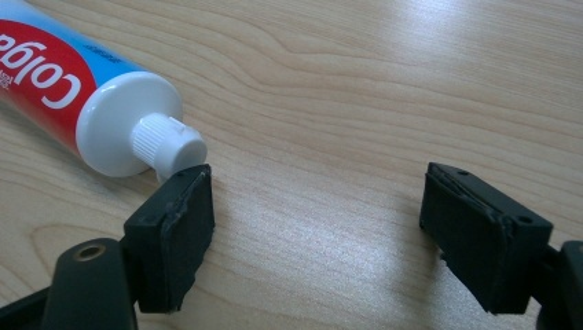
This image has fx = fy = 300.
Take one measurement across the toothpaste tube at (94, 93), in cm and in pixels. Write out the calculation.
Real size ~ 3.5 cm
Endpoints: (67, 144), (116, 54)
Apparent size = sqrt((116 - 67)**2 + (144 - 54)**2) = 102 px
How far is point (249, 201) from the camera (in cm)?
11.2
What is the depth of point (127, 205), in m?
0.112
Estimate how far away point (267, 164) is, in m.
0.120
